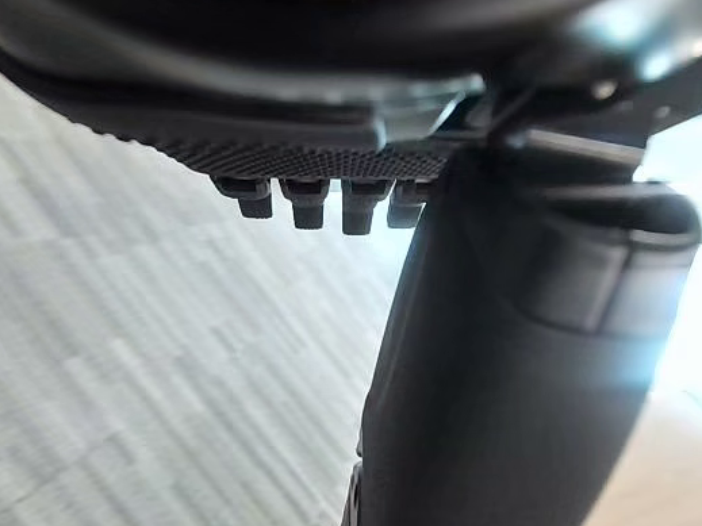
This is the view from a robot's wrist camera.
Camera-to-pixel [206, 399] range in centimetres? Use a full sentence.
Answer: The z-distance from the camera to pixel [206, 399] is 94.5 centimetres.
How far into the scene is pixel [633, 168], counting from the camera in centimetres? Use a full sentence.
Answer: The camera is separated from pixel [633, 168] by 5.2 centimetres.
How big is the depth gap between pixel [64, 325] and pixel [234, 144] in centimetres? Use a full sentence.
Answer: Behind pixel [234, 144], at a greater camera distance, sits pixel [64, 325], by 72.1 centimetres.
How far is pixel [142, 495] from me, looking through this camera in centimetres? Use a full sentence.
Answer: Measured from the camera, pixel [142, 495] is 71.3 centimetres away.
